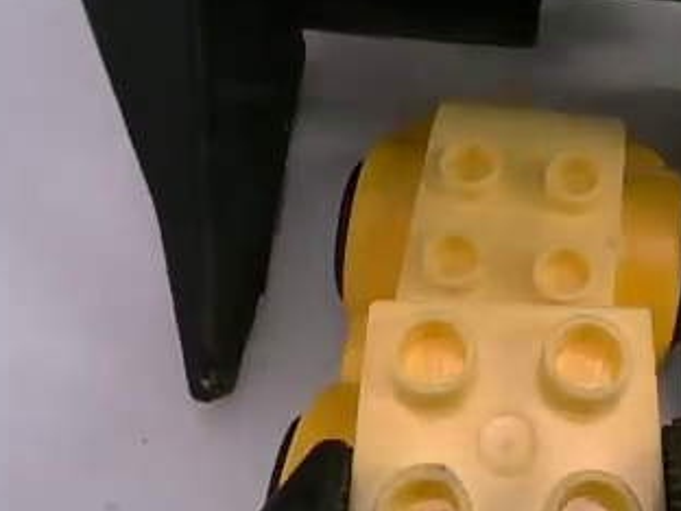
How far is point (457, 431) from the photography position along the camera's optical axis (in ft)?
0.298

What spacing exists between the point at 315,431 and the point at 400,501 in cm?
3.9

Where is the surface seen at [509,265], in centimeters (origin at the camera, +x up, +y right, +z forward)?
(-0.1, 2.5, 12.5)

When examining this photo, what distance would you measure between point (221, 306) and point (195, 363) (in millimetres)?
11

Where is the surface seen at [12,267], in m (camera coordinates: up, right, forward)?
(-0.002, -0.065, 0.184)

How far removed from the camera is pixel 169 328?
6.84 inches

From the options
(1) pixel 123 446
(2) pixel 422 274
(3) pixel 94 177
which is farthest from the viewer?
(3) pixel 94 177

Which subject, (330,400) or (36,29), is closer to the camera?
(330,400)

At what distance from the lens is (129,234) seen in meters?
0.184

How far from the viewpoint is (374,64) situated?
195 millimetres

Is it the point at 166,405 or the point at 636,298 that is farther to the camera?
the point at 166,405

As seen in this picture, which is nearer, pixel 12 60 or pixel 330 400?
pixel 330 400

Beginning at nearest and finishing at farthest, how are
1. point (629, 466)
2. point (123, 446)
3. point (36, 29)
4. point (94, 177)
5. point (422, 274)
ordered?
point (629, 466) < point (422, 274) < point (123, 446) < point (94, 177) < point (36, 29)

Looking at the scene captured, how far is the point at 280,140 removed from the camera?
0.168 m

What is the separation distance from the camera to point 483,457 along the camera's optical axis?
8.9cm

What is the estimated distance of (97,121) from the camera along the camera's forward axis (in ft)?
0.649

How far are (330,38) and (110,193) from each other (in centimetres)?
6.0

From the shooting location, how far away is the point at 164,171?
13.7 centimetres

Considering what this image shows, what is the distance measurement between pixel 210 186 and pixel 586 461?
7.5cm

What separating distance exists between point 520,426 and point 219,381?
0.246ft

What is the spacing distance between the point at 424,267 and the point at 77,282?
85 mm

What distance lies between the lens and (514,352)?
9.4cm

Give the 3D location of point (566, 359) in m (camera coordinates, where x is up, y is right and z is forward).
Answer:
(-0.012, 0.025, 0.093)
